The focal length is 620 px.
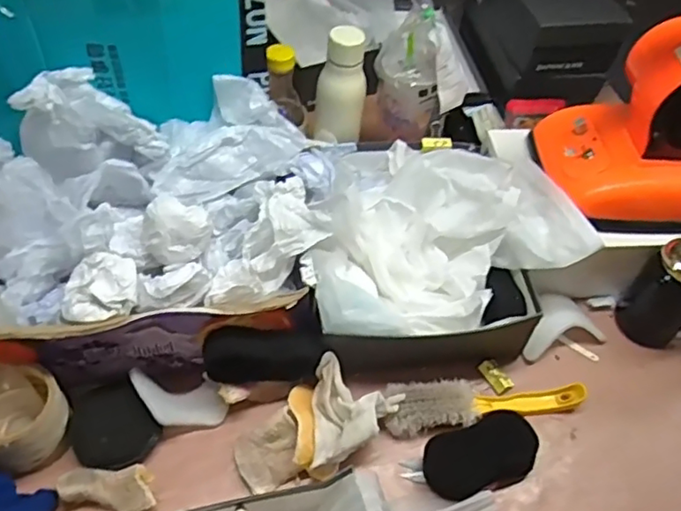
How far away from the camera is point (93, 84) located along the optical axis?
2.331ft

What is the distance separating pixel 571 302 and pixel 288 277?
1.287ft

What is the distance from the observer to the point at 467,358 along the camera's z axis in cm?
76.9

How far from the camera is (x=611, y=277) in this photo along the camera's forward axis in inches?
31.53

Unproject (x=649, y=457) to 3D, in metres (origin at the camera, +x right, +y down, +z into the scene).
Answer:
(0.349, 0.229, 0.697)

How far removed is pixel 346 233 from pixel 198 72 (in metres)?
0.259

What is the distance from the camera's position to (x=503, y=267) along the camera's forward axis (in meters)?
0.761

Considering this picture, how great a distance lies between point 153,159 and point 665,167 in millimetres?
608

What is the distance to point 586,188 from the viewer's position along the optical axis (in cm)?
75.0

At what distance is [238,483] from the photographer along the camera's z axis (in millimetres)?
654

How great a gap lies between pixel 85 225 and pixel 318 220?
237mm

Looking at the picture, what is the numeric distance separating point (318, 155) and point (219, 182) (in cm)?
12.1

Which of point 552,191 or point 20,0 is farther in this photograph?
point 552,191

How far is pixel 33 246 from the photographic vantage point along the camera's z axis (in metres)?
0.672

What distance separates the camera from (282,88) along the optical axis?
88.9cm

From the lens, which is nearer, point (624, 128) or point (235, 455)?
point (235, 455)

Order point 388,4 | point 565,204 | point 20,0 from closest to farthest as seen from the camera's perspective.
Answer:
1. point 20,0
2. point 565,204
3. point 388,4

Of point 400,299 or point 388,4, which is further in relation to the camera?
point 388,4

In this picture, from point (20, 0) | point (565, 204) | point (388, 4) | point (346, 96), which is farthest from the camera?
point (388, 4)

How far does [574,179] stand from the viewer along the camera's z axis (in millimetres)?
759

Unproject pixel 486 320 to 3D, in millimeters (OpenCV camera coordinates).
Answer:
(179, 80, 759)

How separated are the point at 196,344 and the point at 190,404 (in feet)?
0.234

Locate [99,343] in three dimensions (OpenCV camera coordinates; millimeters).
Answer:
(-250, 91, 641)
